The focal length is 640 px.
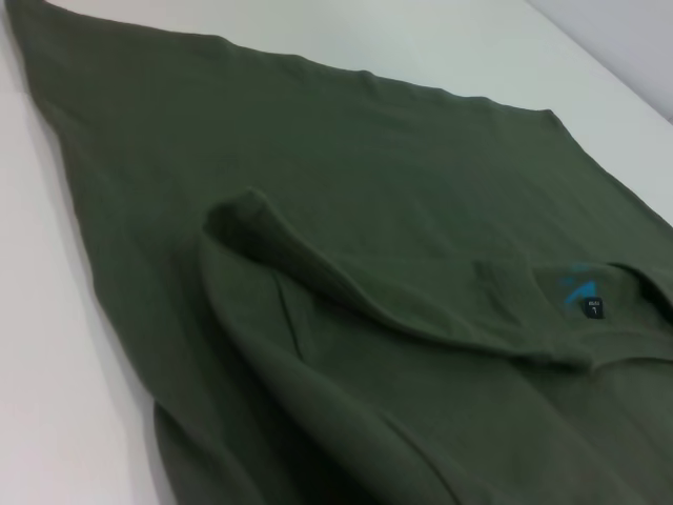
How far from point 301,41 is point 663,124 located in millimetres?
562

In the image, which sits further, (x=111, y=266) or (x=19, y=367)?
(x=111, y=266)

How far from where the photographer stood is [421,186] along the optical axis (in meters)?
0.41

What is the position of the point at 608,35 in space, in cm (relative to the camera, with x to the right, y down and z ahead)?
(40.7, -32.3, 94.6)

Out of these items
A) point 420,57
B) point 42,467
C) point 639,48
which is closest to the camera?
point 42,467

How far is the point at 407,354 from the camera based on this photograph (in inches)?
11.29

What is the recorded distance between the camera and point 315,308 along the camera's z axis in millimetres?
283

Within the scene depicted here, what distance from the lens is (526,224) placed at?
0.44 metres

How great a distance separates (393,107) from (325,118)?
86mm

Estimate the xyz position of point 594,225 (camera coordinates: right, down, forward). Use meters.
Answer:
(0.200, -0.023, 0.489)

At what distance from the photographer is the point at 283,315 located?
0.888 ft

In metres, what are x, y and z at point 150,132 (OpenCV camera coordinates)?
(-0.090, -0.062, 0.324)

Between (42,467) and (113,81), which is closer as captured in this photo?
(42,467)

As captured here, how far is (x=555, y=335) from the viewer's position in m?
0.35

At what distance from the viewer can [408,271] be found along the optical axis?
13.17 inches

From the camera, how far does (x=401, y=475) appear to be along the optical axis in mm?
226

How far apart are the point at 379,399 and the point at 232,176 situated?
140 millimetres

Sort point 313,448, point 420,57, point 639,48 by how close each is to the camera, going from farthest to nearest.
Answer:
point 639,48 → point 420,57 → point 313,448

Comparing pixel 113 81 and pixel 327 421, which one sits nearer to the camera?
pixel 327 421

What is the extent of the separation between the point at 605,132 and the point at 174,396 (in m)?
0.62

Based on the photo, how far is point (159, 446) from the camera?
0.667 ft

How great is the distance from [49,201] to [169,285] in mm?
61

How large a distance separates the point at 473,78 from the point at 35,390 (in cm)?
53.9
